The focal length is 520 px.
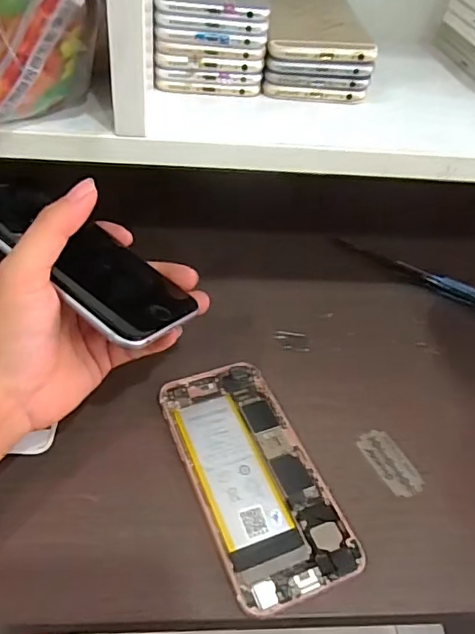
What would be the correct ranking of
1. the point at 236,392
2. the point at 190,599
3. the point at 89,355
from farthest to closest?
the point at 236,392, the point at 89,355, the point at 190,599

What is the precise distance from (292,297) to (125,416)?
156 mm

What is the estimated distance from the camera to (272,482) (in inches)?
11.23

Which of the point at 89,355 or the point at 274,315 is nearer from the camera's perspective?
the point at 89,355

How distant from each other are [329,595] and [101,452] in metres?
0.138

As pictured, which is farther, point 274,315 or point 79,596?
point 274,315

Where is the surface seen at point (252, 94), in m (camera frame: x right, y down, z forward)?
(0.009, -0.138, 0.320)

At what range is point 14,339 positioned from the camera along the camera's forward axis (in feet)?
0.746

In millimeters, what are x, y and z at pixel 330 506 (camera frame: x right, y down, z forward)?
(49, 100, 280)

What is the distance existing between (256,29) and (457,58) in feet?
0.611

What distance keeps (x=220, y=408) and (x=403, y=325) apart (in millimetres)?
158

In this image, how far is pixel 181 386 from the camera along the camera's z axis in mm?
324

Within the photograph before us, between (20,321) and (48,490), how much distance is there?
103 mm

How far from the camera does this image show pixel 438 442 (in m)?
0.322

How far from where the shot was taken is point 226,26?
0.948 ft

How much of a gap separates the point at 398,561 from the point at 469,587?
3.6cm

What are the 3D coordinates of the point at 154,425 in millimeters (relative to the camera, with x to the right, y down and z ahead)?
(-48, 63, 304)

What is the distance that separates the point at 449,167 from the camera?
0.973 feet

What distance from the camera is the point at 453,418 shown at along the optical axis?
0.338 metres

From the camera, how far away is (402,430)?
326mm

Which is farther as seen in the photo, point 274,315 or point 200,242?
point 200,242

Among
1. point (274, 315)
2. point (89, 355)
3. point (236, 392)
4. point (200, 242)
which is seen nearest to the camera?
point (89, 355)

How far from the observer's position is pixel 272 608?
0.242m
